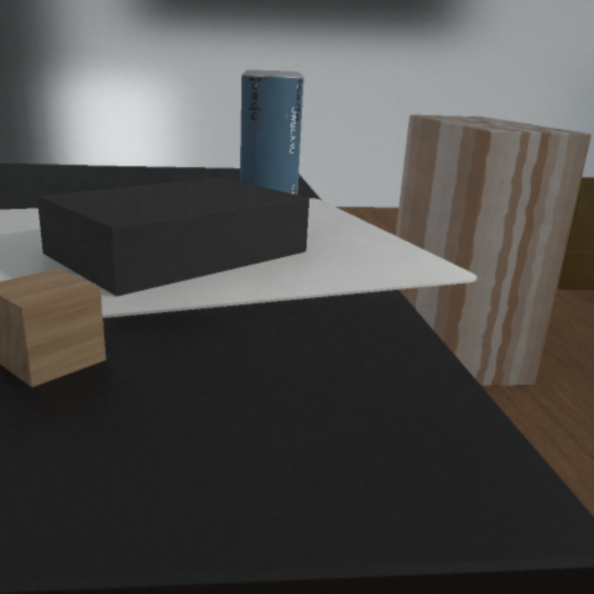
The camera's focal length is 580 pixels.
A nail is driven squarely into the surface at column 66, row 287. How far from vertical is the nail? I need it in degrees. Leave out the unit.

0

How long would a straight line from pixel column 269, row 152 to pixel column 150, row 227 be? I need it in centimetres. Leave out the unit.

17

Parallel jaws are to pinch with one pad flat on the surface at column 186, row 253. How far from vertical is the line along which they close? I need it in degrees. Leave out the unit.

90

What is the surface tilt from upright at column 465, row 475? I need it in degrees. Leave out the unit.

90

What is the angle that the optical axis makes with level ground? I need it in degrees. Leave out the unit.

21

